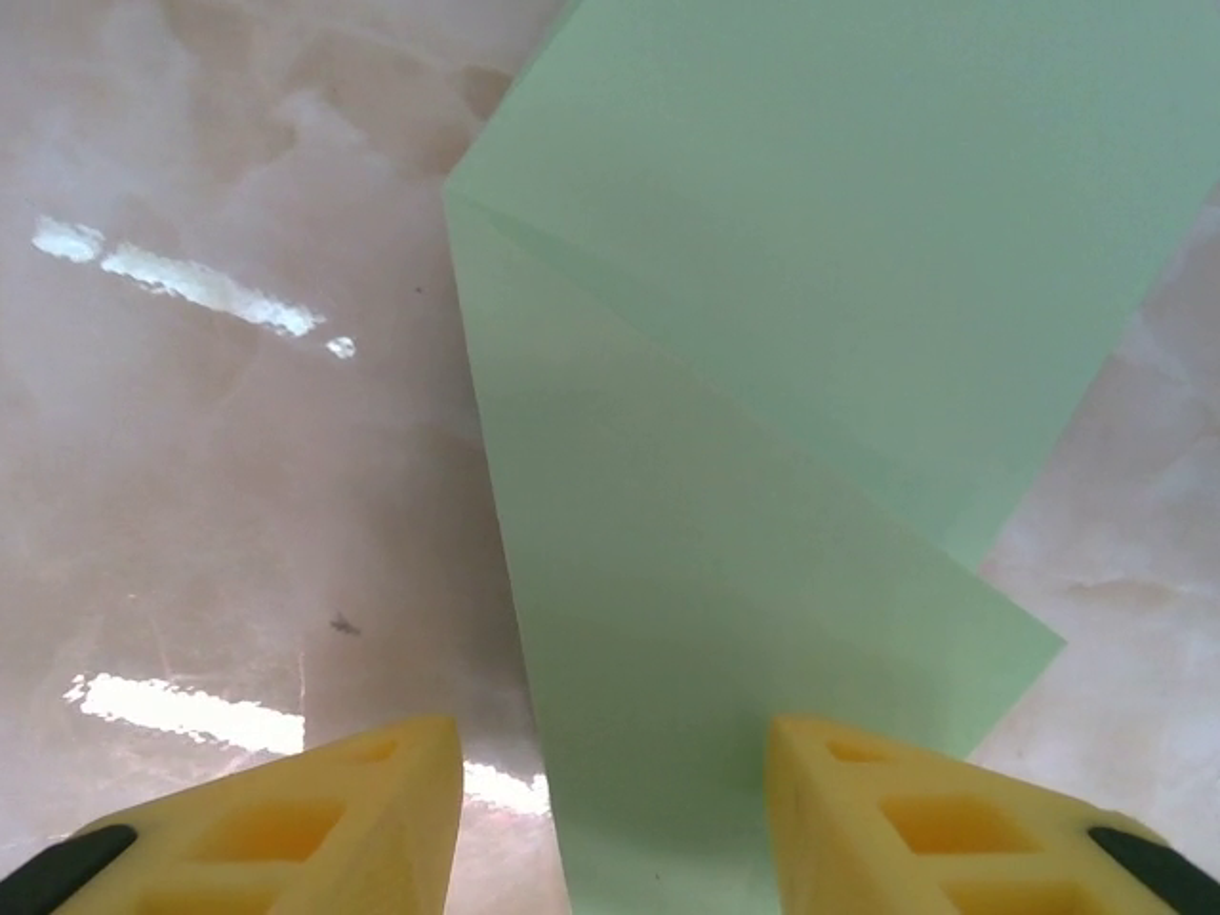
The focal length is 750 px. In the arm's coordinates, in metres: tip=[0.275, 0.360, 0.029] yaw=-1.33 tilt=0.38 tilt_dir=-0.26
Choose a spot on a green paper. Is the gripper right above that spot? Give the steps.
Green paper: pixel (891, 218)
Spot straight below the gripper: (589, 682)
Error right in the picture ≈ 0.040 m
Error up in the picture ≈ 0.067 m
Picture right, in the arm's axes = (cos(yaw), sin(yaw)) = (cos(-1.33), sin(-1.33)) = (0.238, -0.971)
Picture up, in the arm's axes = (-sin(yaw), cos(yaw)) = (0.971, 0.238)
Move = error right × picture right + error up × picture up = 0.040 × (0.238, -0.971) + 0.067 × (0.971, 0.238) = (0.075, -0.023) m
New position = tip + move = (0.275, 0.360) + (0.075, -0.023) = (0.350, 0.337) m
Length of the move = √(0.075² + (-0.023)²) = 0.078 m
Lined up (within 0.02 m)? 0.078 ≥ 0.02, so no
